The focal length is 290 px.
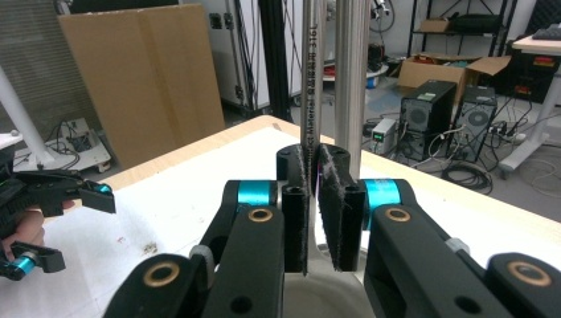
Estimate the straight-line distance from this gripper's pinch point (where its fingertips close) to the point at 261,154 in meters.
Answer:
0.45

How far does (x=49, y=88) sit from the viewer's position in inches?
76.86

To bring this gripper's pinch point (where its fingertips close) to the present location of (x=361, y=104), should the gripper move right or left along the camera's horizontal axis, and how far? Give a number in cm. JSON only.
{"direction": "right", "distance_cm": 3.9}

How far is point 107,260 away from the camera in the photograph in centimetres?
35.9

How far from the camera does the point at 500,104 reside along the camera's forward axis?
2190mm

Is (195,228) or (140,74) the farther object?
(140,74)

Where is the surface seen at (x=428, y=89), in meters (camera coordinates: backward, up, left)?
(-1.608, 0.388, -0.830)

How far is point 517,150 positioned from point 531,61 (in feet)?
3.50

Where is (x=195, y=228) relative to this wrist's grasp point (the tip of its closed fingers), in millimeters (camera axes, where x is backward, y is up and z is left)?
(-281, -89, 125)

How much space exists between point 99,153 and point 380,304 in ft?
7.08

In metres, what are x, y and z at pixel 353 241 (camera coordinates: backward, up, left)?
(-0.081, -0.024, -0.021)

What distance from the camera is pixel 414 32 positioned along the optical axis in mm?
2737

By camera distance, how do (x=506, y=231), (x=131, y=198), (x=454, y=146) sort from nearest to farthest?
(x=506, y=231), (x=131, y=198), (x=454, y=146)

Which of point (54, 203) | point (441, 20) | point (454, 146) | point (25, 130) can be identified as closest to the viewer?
point (54, 203)

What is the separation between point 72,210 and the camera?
45.8 cm

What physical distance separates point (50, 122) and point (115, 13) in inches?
42.09

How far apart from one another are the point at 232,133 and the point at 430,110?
120.8cm

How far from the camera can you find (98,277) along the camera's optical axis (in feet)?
1.10

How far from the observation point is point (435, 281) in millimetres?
49

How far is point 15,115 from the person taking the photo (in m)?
1.65

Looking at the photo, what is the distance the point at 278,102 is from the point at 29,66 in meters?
1.69

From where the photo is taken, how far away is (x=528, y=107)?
208.9 centimetres

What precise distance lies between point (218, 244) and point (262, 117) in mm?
682

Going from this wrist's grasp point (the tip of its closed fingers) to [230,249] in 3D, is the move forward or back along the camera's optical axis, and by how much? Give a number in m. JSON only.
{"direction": "back", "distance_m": 0.056}

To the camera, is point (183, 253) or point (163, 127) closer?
point (183, 253)

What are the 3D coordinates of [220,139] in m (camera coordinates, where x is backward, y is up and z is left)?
(-0.653, 0.042, 0.136)

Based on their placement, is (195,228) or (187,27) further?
(187,27)
